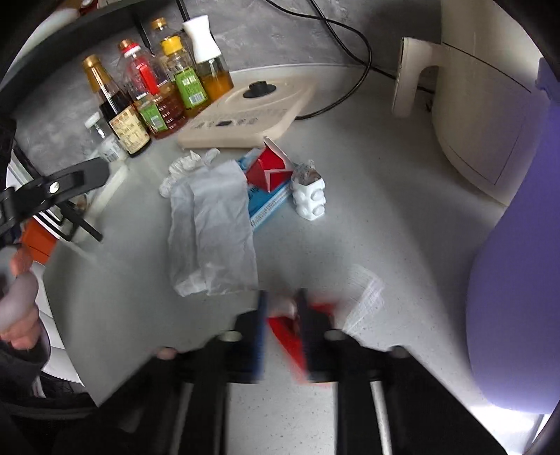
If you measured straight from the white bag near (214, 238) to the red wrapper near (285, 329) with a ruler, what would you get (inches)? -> Just about 3.1in.
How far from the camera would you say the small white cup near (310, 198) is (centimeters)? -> The depth is 15.2cm.
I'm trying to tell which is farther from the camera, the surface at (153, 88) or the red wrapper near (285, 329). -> Looks like the surface at (153, 88).
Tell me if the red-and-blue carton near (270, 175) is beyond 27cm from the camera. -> no
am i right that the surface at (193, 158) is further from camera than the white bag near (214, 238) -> yes
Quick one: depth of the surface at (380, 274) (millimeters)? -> Roughly 140mm.
